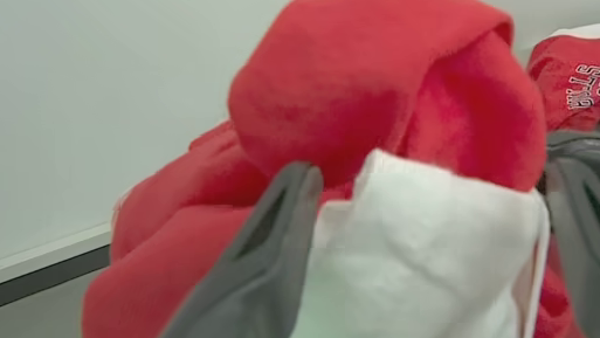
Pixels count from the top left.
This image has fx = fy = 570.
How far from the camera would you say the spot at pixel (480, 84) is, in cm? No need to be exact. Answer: approx. 12 cm
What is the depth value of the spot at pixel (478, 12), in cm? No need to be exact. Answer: approx. 12 cm
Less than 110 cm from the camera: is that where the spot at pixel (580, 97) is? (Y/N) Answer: Y
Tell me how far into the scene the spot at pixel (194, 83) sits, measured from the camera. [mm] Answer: approx. 743 mm
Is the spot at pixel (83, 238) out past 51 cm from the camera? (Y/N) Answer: Y
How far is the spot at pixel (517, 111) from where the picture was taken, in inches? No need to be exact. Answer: approx. 5 in
